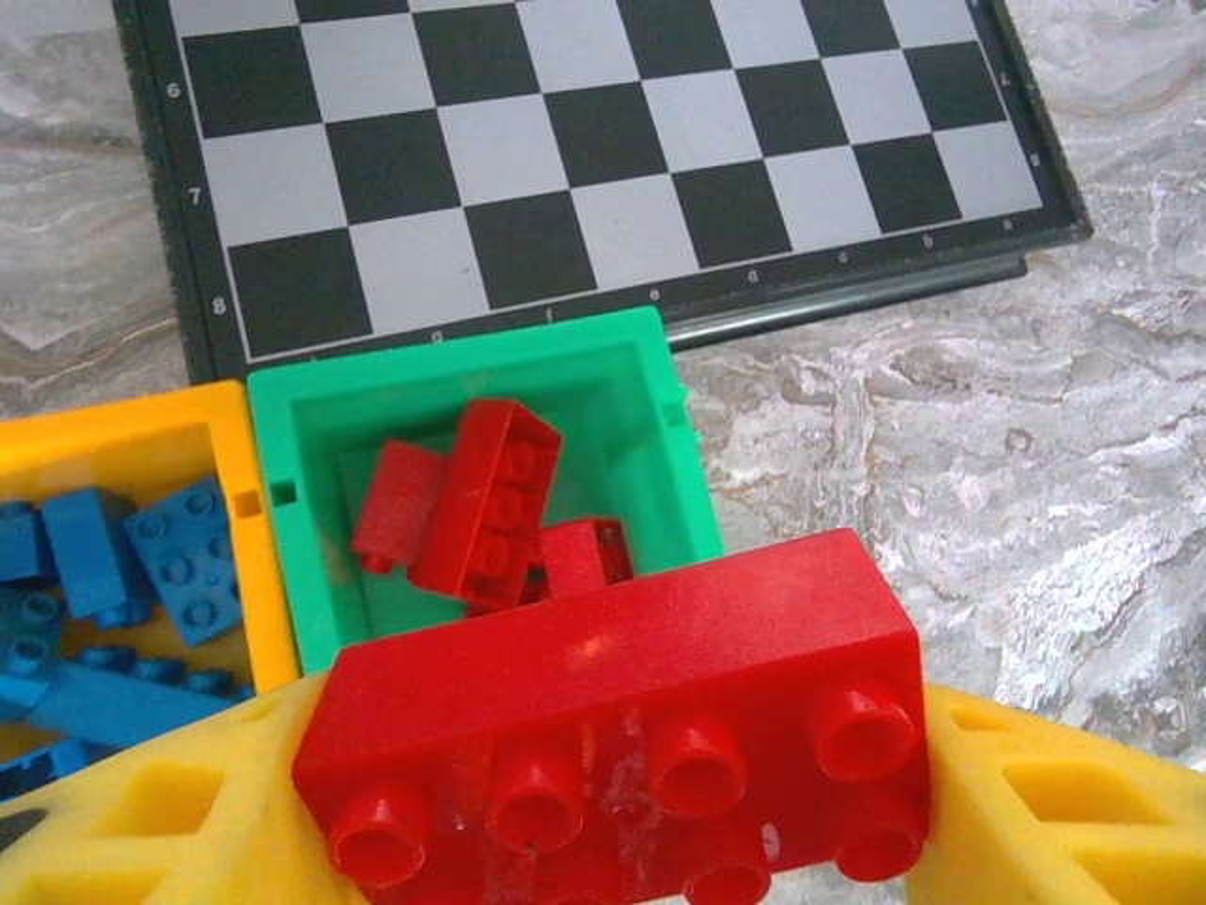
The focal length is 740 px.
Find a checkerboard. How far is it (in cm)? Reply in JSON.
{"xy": [603, 151], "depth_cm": 27.6}
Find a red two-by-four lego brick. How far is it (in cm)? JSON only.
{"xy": [622, 689], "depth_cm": 7.3}
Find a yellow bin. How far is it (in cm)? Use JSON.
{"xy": [114, 430], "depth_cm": 19.2}
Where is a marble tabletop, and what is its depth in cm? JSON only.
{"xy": [980, 453], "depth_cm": 33.0}
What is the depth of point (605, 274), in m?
0.267
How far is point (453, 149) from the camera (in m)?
0.264
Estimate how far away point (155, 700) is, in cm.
22.1
